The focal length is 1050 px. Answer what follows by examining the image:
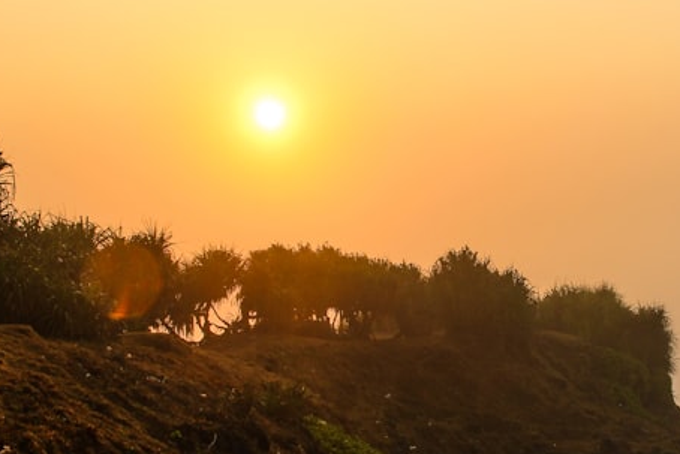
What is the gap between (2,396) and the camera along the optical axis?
2005 cm

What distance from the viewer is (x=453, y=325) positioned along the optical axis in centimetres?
4423

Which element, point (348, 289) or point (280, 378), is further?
point (348, 289)

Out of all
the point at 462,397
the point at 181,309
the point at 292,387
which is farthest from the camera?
the point at 181,309

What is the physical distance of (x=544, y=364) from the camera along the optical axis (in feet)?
143

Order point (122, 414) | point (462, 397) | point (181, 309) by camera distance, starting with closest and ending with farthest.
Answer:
point (122, 414) → point (462, 397) → point (181, 309)

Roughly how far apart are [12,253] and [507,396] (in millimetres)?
18334

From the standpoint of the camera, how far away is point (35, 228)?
34.2m

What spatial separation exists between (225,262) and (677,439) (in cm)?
2049

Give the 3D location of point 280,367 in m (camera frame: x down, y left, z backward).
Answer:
(4.71, 1.93, -35.25)

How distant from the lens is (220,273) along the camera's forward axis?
45.7 meters

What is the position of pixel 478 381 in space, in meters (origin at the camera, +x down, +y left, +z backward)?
(5.89, -5.27, -39.48)

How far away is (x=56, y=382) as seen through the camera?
22349 millimetres

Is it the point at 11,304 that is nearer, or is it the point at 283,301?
the point at 11,304

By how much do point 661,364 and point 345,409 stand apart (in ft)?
99.7

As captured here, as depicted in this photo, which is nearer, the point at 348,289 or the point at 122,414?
the point at 122,414

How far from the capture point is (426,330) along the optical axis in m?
48.3

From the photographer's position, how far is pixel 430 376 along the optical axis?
39.0m

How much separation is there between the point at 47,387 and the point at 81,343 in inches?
261

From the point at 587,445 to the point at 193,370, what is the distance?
14273mm

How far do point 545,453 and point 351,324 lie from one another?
17.4 m

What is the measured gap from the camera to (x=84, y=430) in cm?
1998

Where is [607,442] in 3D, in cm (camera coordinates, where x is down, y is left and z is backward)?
(738, -911, -3466)
